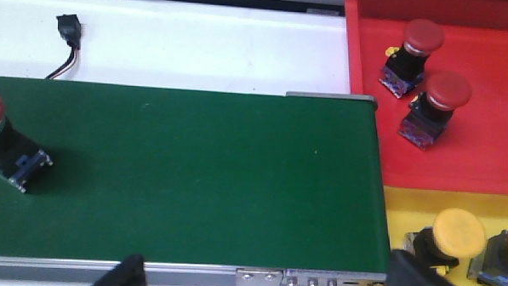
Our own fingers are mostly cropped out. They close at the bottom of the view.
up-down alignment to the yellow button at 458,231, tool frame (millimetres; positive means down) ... 75
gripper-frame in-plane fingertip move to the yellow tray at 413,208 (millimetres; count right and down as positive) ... (129, 96)
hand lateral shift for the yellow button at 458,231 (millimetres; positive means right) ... 133
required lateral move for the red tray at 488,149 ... right
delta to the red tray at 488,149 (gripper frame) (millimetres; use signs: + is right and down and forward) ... (215, 57, 303)
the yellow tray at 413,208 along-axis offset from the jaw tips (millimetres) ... 248
